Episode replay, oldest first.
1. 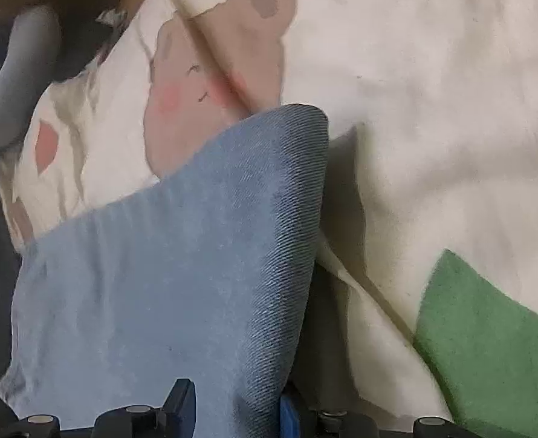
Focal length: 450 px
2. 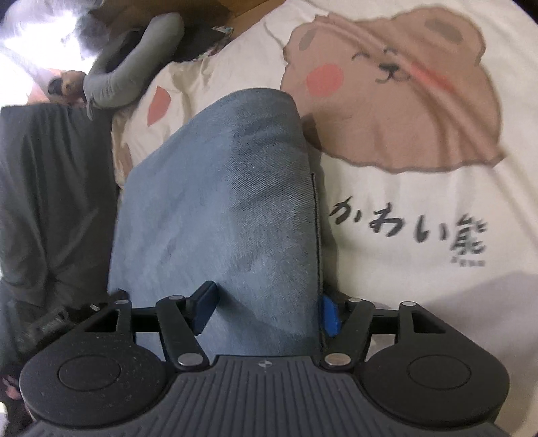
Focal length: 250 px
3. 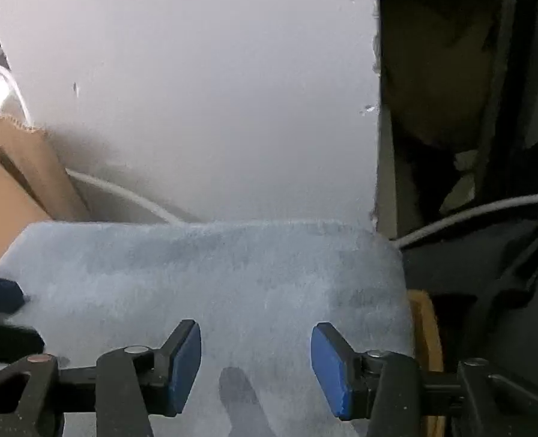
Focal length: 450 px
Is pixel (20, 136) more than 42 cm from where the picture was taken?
No.
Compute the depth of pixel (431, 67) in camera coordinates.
43.1 cm.
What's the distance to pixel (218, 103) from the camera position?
24.5 cm.
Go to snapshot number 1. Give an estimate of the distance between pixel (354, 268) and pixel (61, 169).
47.2 cm.
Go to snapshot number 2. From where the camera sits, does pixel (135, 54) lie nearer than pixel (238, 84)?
No.
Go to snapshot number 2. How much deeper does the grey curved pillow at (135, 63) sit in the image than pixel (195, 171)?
18.5 cm.
